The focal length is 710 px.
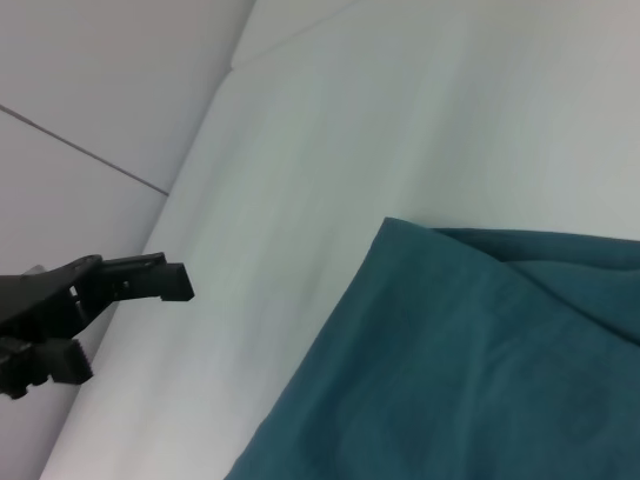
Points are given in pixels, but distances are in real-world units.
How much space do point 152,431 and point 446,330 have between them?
365 millimetres

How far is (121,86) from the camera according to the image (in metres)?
0.912

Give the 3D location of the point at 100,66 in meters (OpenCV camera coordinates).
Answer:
(-0.272, -0.215, 0.898)

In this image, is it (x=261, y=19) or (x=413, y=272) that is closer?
(x=413, y=272)

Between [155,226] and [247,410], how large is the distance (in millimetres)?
463

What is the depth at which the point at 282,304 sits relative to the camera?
535 mm

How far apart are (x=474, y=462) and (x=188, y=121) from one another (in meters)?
0.740

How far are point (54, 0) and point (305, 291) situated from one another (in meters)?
0.567

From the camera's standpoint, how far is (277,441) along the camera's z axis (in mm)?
385

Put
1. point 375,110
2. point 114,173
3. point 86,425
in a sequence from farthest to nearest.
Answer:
point 114,173
point 86,425
point 375,110

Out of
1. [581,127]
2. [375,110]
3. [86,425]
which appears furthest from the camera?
[86,425]

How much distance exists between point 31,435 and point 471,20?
70.2cm

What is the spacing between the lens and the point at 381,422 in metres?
0.353

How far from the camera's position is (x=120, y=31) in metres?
0.911

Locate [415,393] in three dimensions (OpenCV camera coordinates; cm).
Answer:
(4.7, 7.6, 35.1)

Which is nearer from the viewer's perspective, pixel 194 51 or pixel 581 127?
pixel 581 127

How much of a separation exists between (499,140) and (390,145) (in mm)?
114

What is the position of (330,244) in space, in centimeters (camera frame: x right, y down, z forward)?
(0.7, 0.3, 51.5)

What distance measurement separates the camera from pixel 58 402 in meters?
0.879

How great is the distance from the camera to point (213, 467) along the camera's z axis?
0.511 m

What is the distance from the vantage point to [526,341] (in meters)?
0.314

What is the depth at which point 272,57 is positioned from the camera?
82.2cm
